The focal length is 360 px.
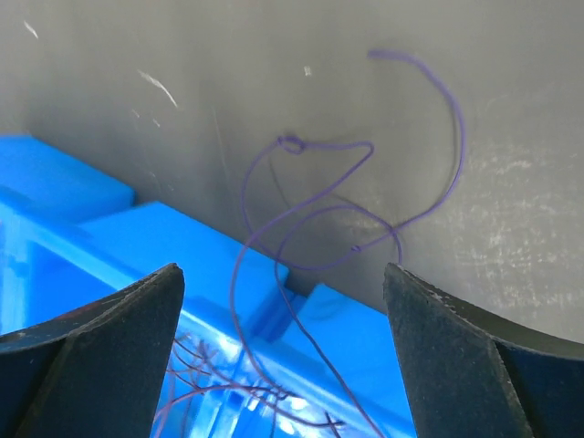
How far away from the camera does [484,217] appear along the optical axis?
0.223 m

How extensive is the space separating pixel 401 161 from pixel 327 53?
8.4cm

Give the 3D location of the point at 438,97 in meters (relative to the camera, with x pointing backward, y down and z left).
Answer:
(-0.214, -0.075, -0.088)

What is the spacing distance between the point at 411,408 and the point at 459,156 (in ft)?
0.519

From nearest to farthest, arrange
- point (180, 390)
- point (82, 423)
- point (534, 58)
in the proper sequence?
point (82, 423), point (534, 58), point (180, 390)

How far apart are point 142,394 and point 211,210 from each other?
19.5cm

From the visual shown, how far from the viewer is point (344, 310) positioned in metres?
0.253

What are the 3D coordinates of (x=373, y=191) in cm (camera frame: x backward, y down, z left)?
(-24.3, -2.1, -5.5)

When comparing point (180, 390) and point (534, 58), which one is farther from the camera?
point (180, 390)

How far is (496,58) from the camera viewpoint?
19.9cm

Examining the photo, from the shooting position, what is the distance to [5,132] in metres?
0.345

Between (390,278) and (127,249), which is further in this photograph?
(127,249)

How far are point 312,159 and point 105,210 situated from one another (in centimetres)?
16.4

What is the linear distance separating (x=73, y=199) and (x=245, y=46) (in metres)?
0.164

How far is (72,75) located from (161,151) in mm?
105

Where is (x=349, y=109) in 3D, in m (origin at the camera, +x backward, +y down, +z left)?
(-0.233, -0.074, -0.038)

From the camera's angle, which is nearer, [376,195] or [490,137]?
[490,137]

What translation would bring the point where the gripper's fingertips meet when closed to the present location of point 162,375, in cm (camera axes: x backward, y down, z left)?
(2.6, 3.3, 4.1)

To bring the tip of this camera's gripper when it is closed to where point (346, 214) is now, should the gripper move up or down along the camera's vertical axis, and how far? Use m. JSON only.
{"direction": "up", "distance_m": 0.025}

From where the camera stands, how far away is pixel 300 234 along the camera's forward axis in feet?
0.884

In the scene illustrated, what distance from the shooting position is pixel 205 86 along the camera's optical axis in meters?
0.263

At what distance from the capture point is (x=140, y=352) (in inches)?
4.08

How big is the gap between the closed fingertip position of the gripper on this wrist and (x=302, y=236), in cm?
12.1

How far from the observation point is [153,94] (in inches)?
11.00

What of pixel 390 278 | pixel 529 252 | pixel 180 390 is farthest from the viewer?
pixel 180 390

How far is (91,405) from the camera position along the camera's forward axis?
0.079 meters

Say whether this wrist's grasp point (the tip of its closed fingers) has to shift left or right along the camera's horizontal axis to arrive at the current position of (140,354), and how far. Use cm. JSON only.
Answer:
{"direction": "left", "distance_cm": 4.1}
